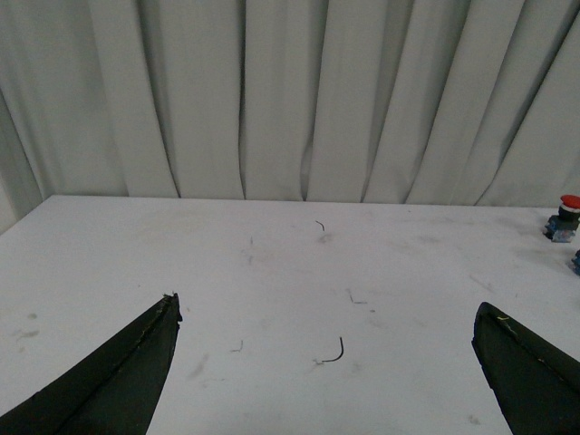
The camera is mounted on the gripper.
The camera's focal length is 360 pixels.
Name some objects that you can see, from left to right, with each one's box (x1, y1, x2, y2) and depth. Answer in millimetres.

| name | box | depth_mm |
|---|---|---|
| gray curtain | [0, 0, 580, 231] | 571 |
| red emergency stop button | [561, 195, 580, 209] | 583 |

